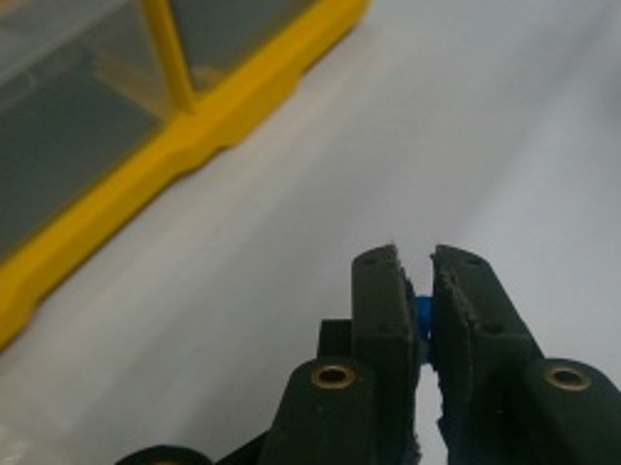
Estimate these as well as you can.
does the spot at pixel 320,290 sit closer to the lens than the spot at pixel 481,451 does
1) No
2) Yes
1
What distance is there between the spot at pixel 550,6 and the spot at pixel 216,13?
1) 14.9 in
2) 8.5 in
2
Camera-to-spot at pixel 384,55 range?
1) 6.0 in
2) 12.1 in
2
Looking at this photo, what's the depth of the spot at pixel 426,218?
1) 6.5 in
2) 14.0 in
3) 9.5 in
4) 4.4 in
3
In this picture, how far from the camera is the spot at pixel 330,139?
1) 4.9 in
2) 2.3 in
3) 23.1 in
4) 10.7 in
4
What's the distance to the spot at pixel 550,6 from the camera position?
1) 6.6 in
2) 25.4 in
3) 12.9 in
3
